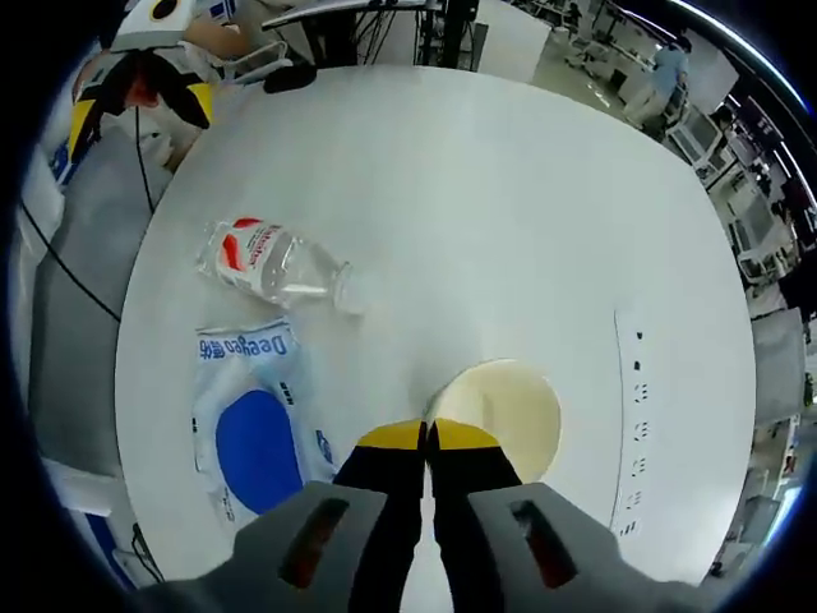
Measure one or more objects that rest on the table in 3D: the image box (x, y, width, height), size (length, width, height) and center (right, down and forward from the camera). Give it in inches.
- clear plastic bottle: [198, 217, 167, 97]; [5.3, 1.9, 2.2]; [-4.0, -1.0, 7.1] in

